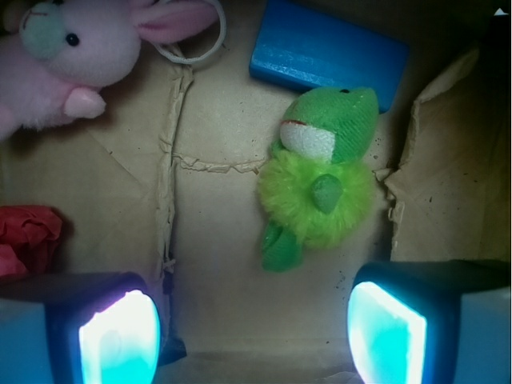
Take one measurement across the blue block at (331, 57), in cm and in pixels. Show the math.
Physical span: about 6.2 cm
Edge pixels: (259, 34), (399, 79)
Span in pixels = sqrt((399 - 259)^2 + (79 - 34)^2) = 147 px
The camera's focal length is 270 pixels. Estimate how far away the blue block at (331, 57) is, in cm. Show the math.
Depth = focal length * physical span / span in pixels = 270 * 6.2 / 147 = 11.4 cm
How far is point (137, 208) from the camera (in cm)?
12.1
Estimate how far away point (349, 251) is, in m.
0.128
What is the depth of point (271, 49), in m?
0.106
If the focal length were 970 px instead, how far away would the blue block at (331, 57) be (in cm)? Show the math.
Depth = focal length * physical span / span in pixels = 970 * 6.2 / 147 = 40.9 cm
